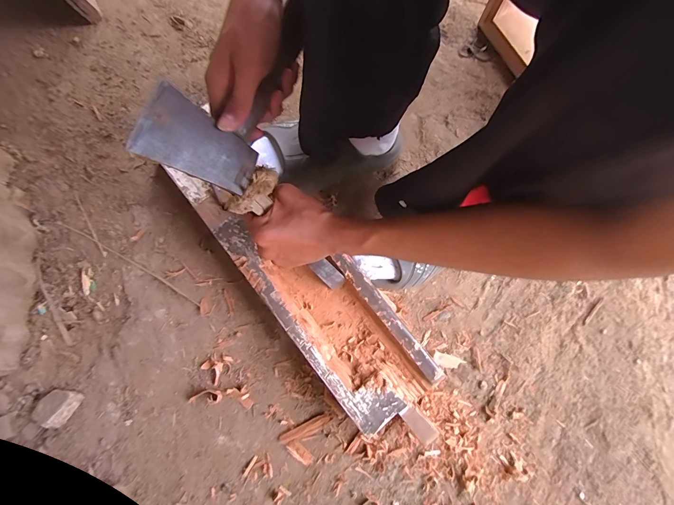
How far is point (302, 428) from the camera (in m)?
0.463
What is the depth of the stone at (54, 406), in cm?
46.0
